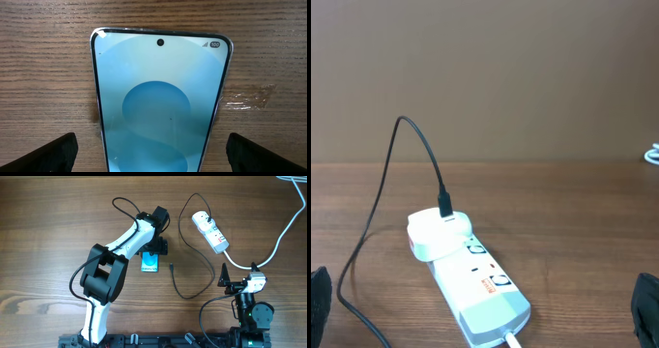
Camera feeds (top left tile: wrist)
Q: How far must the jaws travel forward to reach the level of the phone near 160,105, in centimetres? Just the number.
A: 0.7
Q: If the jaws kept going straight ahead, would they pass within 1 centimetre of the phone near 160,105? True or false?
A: false
